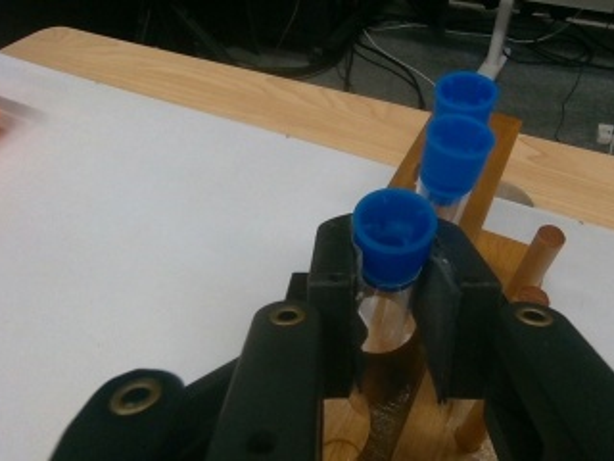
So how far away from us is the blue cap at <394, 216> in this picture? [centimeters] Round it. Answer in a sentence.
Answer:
Relative to the camera, the blue cap at <394, 216> sits at a depth of 9 centimeters.
